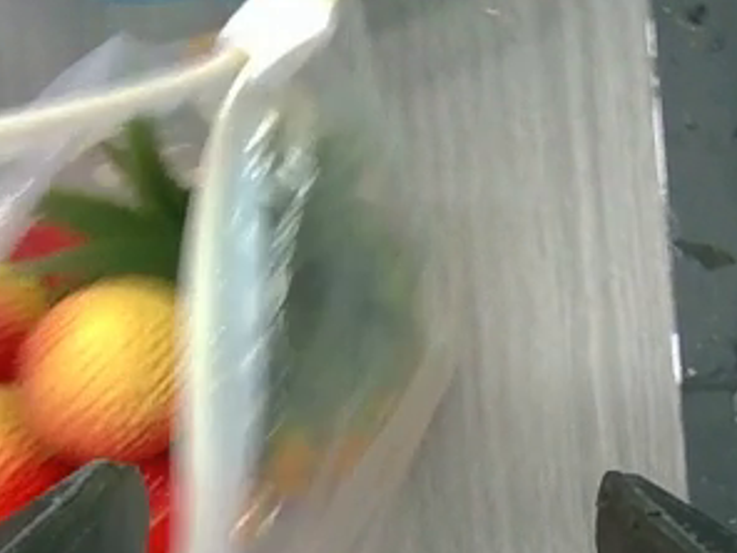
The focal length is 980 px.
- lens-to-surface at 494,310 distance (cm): 37.2
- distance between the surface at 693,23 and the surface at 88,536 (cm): 32.7
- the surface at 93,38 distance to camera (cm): 42.7
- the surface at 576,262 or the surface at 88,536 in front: surface at 88,536
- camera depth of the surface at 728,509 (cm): 35.2
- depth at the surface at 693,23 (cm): 37.7
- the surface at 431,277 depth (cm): 38.0
